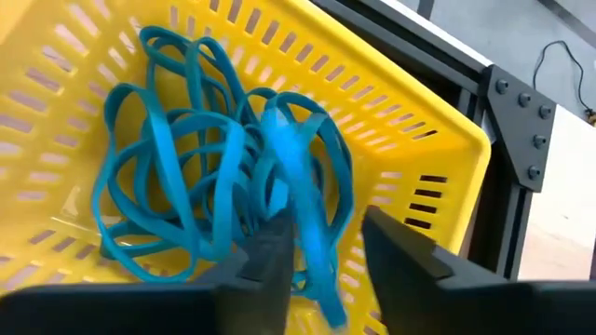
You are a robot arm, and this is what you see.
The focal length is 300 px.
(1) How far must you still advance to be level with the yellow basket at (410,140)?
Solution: About 40mm.
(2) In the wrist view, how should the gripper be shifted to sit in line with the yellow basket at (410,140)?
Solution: I'd say 39mm right and 18mm up.
